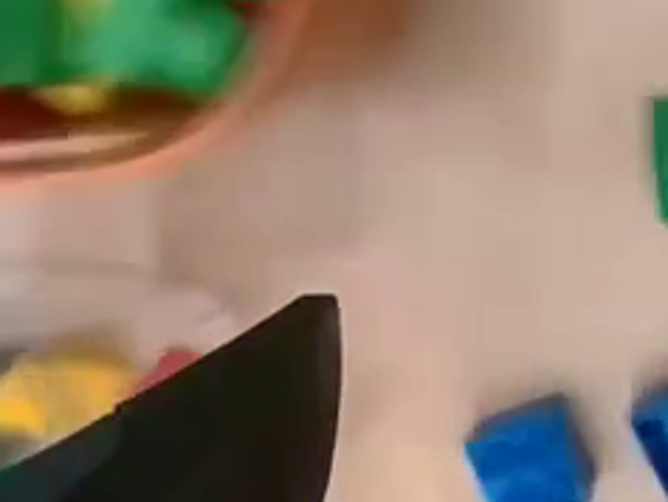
Out of the spot at column 88, row 283 and the spot at column 336, row 105, the one further from the camera is the spot at column 88, row 283.
Depth-wise, of the spot at column 271, row 136 and the spot at column 652, row 170, the nearer is the spot at column 652, row 170.
The 3D distance between the spot at column 415, row 322 and the spot at column 271, row 136 comes to 3.1 inches.
The actual distance between the spot at column 336, row 105 and the spot at column 652, row 170 is close to 4.1 inches.
Taking depth into account, the spot at column 559, row 353 and the spot at column 88, row 283 are 6.8 inches apart.
Along the camera's viewing axis, the spot at column 336, row 136 is 12.1 inches out.
